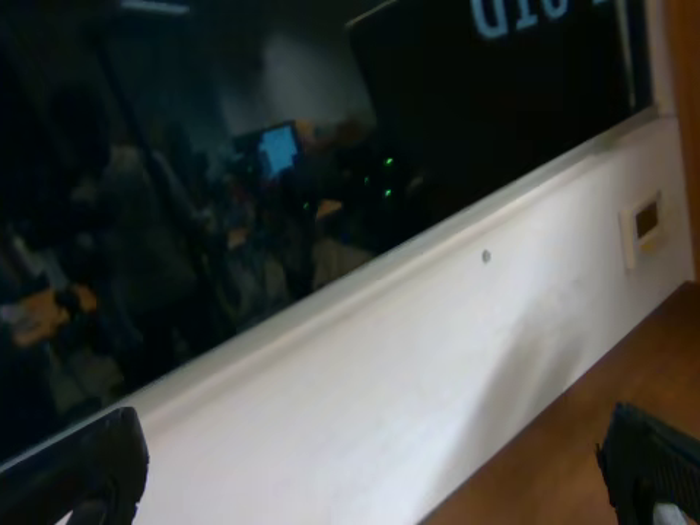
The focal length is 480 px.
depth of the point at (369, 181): 25.2 inches
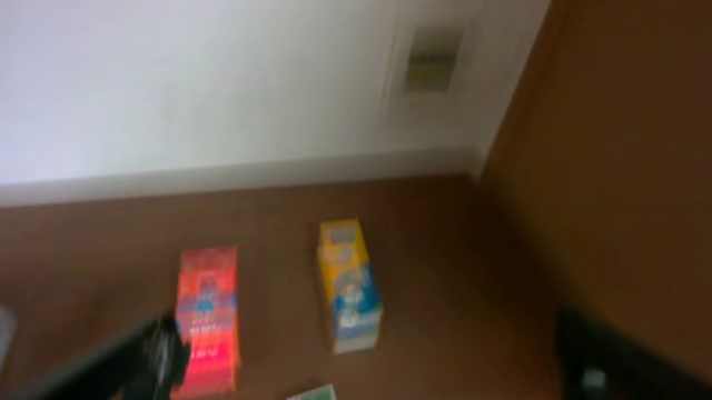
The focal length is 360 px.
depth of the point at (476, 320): 20.1 inches
